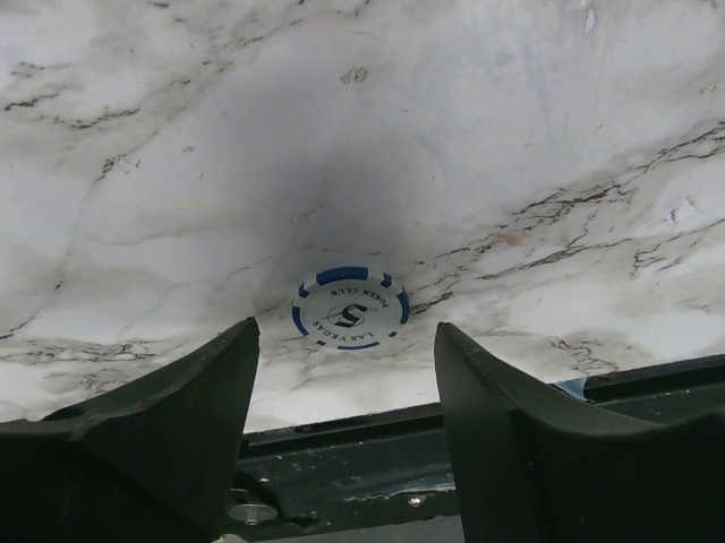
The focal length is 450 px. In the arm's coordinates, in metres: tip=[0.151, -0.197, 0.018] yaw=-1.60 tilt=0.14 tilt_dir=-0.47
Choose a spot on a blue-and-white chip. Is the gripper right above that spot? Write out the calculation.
Blue-and-white chip: pixel (351, 308)
Spot straight below the gripper: (346, 318)
Error right in the image ≈ 0.002 m
Error up in the image ≈ 0.005 m
Image right, in the arm's axes = (cos(yaw), sin(yaw)) = (cos(-1.60), sin(-1.60)) = (-0.029, -1.000)
Image up, in the arm's axes = (-sin(yaw), cos(yaw)) = (1.000, -0.029)
Move = error right × image right + error up × image up = 0.002 × (-0.029, -1.000) + 0.005 × (1.000, -0.029) = (0.005, -0.002) m
New position = tip + move = (0.151, -0.197) + (0.005, -0.002) = (0.156, -0.199) m
Distance to move = √(0.005² + (-0.002)²) = 0.005 m
Lined up (within 0.02 m)? 0.005 < 0.02, so yes
